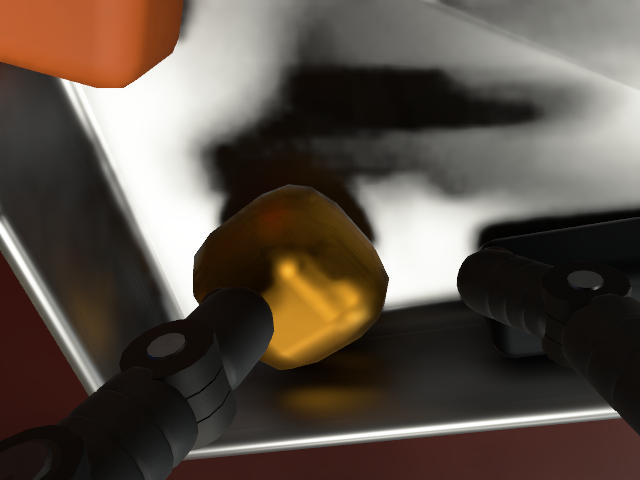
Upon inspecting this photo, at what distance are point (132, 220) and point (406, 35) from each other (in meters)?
0.097

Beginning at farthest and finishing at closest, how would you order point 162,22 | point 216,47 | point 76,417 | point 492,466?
1. point 492,466
2. point 216,47
3. point 162,22
4. point 76,417

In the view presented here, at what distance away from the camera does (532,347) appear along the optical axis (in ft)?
0.497

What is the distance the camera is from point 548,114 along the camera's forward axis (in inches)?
5.78

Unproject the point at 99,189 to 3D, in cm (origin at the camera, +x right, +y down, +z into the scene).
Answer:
(-6.4, -1.5, 16.2)

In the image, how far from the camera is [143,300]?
0.176m

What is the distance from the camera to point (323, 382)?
6.62 inches

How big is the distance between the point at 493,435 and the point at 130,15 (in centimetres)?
19.5

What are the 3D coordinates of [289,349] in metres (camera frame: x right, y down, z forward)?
(-0.008, 0.029, 0.150)

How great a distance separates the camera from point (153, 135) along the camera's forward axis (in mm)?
158

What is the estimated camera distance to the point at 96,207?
0.159m

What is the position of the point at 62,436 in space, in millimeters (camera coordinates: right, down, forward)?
(-43, 33, 93)

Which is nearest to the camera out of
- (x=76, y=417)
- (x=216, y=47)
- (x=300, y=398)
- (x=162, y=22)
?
(x=76, y=417)

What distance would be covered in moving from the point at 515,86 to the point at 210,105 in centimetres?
8.1

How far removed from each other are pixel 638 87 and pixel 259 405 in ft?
0.444

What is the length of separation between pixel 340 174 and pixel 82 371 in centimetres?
8.8

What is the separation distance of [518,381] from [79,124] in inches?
5.53

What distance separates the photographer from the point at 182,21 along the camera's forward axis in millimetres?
141

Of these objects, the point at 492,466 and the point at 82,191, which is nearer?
the point at 82,191

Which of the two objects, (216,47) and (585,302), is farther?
(216,47)

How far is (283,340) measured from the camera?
5.81 inches

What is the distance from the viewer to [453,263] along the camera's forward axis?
173 millimetres

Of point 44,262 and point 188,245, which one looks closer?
point 44,262
